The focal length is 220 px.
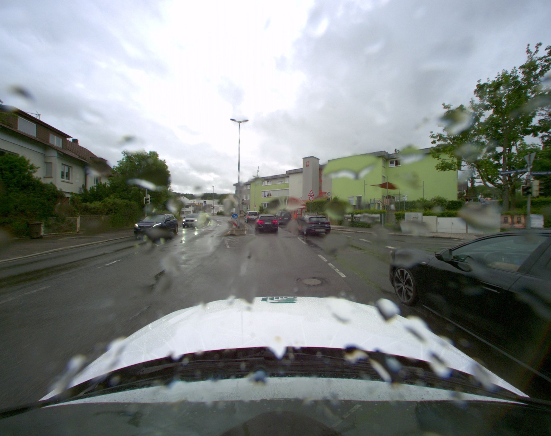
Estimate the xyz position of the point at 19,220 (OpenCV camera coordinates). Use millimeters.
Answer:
(-14141, 143, 12091)

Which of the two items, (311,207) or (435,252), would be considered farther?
(311,207)

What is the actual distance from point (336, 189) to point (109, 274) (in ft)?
125

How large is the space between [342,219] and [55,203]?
2354cm

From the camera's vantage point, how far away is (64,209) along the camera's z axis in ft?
47.5

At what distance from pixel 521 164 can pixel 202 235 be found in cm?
2149

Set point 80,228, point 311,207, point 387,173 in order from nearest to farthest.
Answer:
point 80,228 < point 311,207 < point 387,173

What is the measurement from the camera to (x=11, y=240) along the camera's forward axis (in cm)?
1168

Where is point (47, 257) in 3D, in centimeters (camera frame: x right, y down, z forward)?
(-857, 146, 824)

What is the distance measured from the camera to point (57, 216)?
1383 cm

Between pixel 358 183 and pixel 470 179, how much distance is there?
713 inches

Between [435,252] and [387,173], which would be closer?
[435,252]

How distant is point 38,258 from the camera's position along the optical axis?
812 centimetres

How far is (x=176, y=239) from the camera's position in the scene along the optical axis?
13444 mm

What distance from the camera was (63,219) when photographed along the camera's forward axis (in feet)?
46.5

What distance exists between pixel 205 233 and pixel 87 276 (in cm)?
1156

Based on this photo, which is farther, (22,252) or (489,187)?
(489,187)

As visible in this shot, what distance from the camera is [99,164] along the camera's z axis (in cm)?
2705

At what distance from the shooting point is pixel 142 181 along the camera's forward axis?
23022mm

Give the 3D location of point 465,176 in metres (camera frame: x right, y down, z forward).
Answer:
(17.32, -3.72, 19.63)

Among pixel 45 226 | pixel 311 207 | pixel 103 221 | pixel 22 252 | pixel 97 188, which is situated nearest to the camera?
pixel 22 252

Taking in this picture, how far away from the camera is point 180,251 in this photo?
30.1 feet

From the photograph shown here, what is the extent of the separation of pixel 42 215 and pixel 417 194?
137 ft
